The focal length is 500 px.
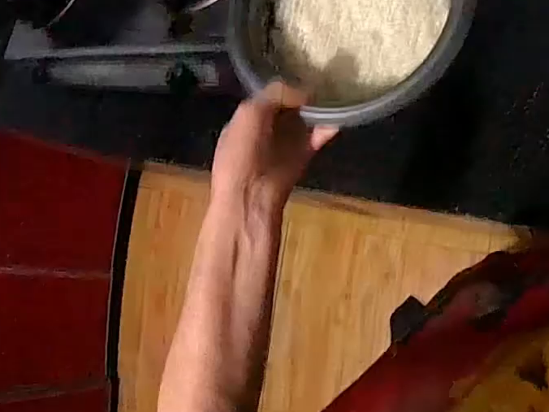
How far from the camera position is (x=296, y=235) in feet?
4.750

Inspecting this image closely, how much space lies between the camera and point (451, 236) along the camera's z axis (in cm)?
124.3

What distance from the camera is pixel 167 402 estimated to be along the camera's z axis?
34.4 cm

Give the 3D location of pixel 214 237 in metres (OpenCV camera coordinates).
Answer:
(-0.042, 0.021, 0.343)

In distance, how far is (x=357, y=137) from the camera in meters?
0.566

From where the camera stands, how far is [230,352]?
34.1cm

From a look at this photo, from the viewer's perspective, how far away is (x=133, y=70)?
0.693 m

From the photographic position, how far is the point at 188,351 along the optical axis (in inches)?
13.40

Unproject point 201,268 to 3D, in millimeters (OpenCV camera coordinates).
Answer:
(-52, 43, 343)

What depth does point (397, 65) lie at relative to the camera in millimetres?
386

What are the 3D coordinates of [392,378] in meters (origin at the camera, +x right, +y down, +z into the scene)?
(0.057, 0.091, 0.247)

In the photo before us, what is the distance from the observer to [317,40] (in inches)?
16.23
